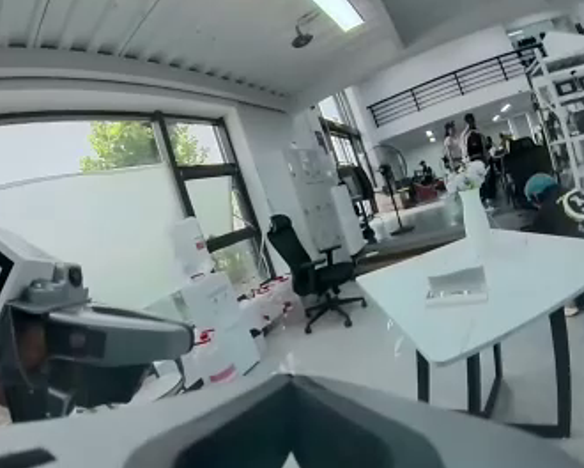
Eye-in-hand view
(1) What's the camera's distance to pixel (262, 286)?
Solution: 306.6 centimeters
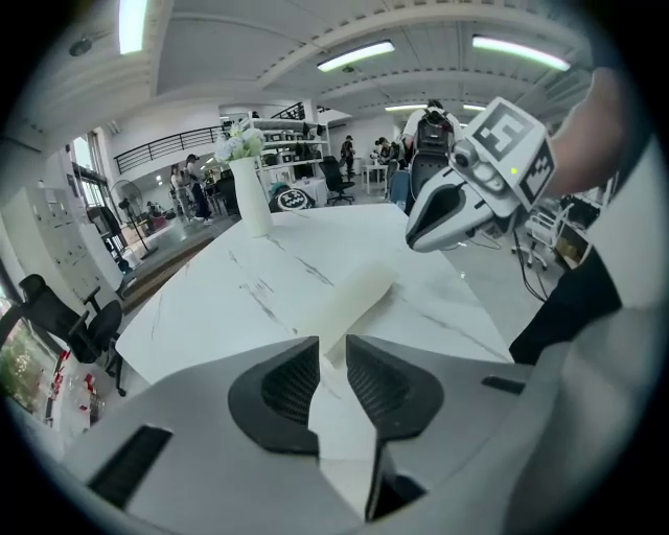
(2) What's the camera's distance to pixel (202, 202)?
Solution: 309.5 centimeters
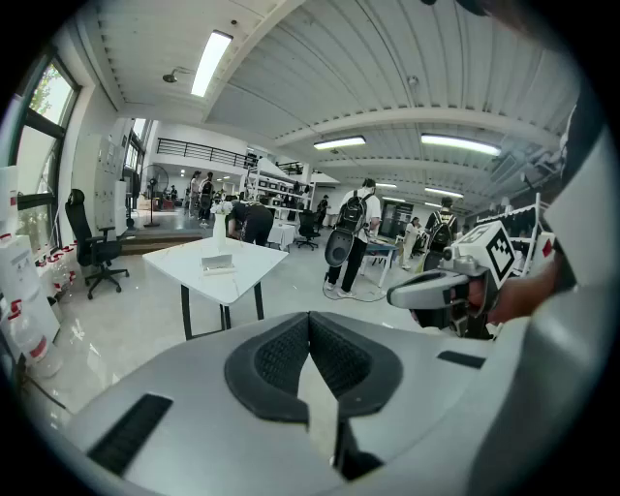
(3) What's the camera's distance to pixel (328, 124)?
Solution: 240.6 centimeters
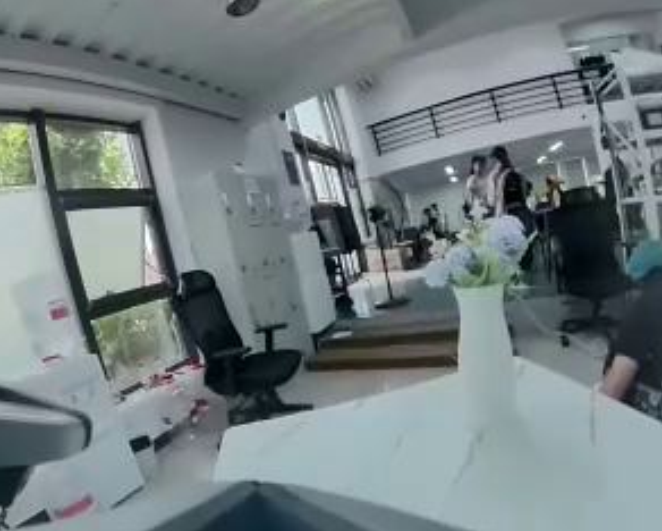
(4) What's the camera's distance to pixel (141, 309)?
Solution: 254.9 centimeters
